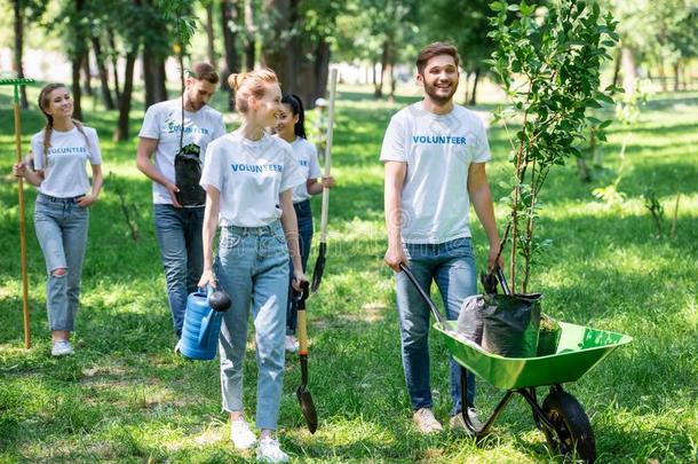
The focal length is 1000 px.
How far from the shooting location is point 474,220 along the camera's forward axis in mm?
13023

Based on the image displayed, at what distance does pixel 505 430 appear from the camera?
5.42 m

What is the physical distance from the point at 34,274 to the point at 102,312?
1963 millimetres

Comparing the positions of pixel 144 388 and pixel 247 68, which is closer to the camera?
pixel 144 388

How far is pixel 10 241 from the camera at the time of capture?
12.2 metres

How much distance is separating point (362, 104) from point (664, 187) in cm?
3734

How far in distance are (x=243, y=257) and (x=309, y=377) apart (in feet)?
5.69

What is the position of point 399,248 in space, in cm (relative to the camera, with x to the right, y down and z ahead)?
(27, 8, 527)

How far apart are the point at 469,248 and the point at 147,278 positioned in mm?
5530

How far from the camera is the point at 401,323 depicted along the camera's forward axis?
5.55 m

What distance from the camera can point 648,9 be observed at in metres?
33.1

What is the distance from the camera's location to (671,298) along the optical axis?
26.7 feet

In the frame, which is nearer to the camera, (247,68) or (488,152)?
(488,152)

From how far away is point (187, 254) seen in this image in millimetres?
7379

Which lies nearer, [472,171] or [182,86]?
[472,171]

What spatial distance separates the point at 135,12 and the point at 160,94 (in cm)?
682

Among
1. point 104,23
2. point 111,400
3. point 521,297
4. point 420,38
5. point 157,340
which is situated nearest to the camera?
point 521,297

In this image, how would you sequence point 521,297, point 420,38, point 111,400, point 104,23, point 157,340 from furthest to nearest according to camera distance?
point 420,38 > point 104,23 > point 157,340 > point 111,400 > point 521,297

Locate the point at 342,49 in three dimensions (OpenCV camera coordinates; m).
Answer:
(-0.33, -9.57, 52.62)

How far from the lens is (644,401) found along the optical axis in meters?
5.79

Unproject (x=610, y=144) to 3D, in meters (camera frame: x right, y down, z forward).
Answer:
(6.34, -2.11, 24.27)

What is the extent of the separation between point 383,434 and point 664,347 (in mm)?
2322

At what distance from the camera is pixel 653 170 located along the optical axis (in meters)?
17.9
